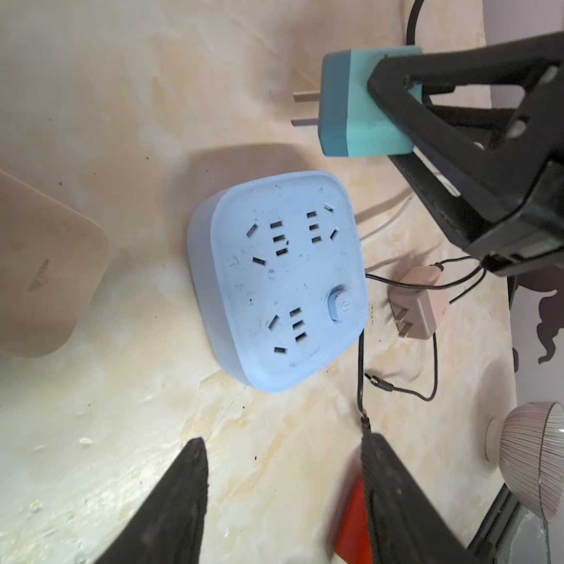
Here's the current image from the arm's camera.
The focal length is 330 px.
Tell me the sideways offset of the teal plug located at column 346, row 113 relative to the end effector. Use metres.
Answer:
0.031 m right
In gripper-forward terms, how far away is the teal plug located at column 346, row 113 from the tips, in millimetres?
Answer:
103 mm
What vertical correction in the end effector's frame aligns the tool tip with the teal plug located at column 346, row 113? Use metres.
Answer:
0.082 m up
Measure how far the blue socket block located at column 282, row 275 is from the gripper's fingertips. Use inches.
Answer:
3.2 in
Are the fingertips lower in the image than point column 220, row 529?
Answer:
no
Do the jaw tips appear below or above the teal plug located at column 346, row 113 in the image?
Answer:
below
